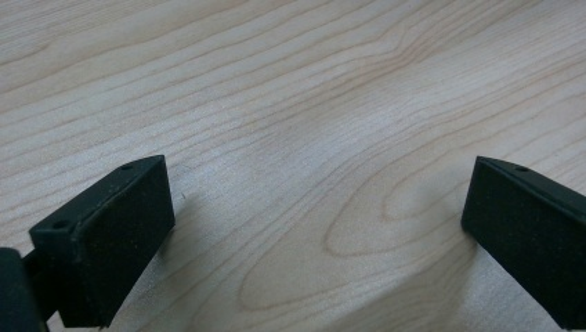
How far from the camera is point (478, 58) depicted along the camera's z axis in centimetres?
12.4

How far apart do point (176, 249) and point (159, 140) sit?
4.0 centimetres

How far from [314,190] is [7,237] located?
97 mm

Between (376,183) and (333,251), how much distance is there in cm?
2.7

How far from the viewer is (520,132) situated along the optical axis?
0.110m

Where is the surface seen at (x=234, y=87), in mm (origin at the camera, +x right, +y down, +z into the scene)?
(-23, -31, 117)

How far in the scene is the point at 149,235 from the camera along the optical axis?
0.236 feet

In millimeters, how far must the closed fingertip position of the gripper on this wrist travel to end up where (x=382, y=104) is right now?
35

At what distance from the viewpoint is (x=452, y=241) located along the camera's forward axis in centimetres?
9.3

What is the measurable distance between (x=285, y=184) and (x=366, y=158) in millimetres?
30

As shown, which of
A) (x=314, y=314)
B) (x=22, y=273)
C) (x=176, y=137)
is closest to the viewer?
(x=22, y=273)

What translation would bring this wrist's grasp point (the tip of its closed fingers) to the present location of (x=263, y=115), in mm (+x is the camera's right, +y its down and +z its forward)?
(-21, -21, 0)

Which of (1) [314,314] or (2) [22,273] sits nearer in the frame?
(2) [22,273]

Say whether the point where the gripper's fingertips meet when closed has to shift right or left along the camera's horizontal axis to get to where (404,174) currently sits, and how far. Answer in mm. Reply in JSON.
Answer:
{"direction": "right", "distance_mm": 28}

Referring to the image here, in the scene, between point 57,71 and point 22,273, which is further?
point 57,71

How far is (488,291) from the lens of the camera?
87 mm

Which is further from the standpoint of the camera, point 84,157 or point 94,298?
point 84,157

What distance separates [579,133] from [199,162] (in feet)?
0.453

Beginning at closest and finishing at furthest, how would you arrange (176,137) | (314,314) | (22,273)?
(22,273), (314,314), (176,137)

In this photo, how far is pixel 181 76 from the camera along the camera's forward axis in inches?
4.68

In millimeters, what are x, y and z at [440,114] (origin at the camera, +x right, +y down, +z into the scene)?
(55, -20, 112)

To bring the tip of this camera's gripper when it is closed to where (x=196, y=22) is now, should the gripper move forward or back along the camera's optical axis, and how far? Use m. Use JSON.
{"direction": "forward", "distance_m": 0.020}

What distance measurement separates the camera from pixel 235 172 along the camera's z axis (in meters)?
0.102

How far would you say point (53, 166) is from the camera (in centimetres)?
10.3

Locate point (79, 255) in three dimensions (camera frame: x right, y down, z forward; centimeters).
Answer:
(-3.6, 1.5, 5.1)

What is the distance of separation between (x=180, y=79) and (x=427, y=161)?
0.322 feet

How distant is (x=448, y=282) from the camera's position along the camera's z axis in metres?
0.088
